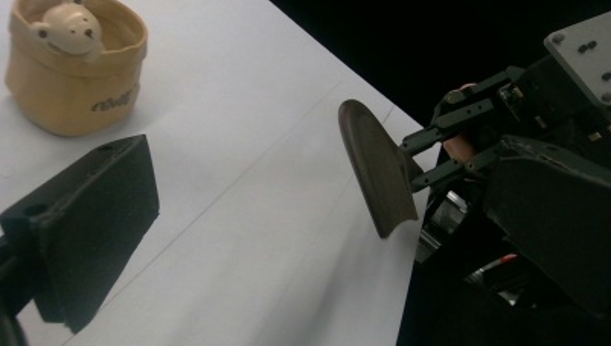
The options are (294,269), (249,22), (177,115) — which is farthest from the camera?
(249,22)

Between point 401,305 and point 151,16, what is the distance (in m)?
0.42

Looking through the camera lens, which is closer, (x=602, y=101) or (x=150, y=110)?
(x=602, y=101)

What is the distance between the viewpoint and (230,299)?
238 mm

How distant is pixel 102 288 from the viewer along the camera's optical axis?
6.6cm

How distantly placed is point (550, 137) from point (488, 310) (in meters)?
0.19

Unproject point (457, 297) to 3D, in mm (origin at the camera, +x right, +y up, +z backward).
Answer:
(169, -139, -367)

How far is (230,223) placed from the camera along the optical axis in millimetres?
276

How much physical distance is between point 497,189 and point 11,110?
1.014ft

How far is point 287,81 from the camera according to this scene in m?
0.45

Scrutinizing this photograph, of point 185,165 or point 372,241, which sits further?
point 372,241

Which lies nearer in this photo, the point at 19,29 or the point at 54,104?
the point at 19,29

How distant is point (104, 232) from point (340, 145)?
373 millimetres

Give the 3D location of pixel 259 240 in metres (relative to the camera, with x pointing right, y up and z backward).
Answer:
(-0.039, -0.057, -0.281)

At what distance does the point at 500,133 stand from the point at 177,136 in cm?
27.4

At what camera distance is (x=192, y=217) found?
262 mm

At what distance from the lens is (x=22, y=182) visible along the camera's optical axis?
0.21 metres

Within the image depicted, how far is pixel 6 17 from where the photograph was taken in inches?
11.10

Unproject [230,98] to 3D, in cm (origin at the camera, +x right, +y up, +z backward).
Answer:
(-8.4, 8.3, -36.9)

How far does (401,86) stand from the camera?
975 millimetres

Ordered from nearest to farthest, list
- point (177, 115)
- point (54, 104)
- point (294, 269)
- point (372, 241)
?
point (54, 104), point (294, 269), point (177, 115), point (372, 241)

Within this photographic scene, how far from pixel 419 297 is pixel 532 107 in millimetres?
219

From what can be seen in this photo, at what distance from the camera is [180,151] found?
292mm
